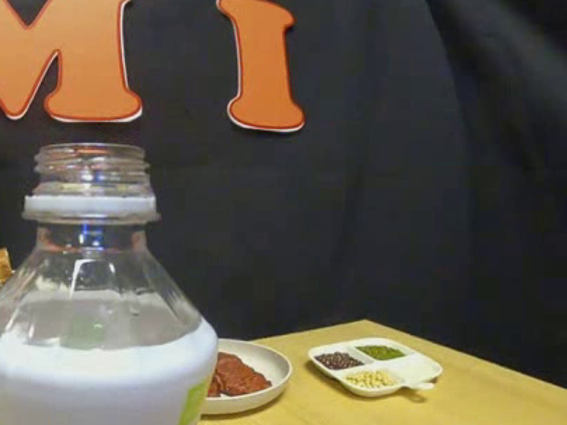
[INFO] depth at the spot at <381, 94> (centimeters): 98.2
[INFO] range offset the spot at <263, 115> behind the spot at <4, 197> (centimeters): 24.3
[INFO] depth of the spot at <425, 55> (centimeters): 111.4
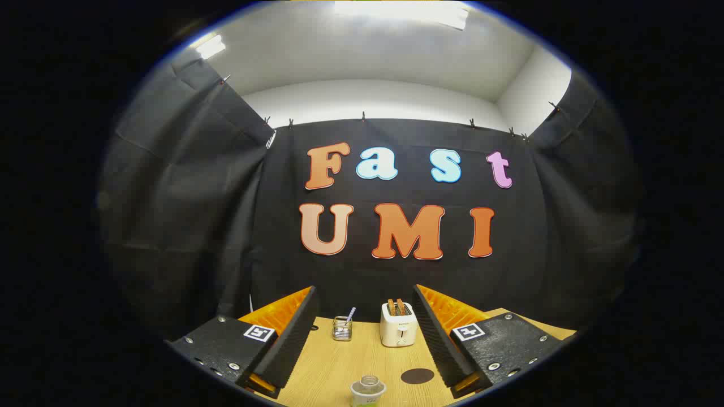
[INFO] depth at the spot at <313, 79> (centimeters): 212.6
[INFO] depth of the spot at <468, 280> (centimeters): 77.7
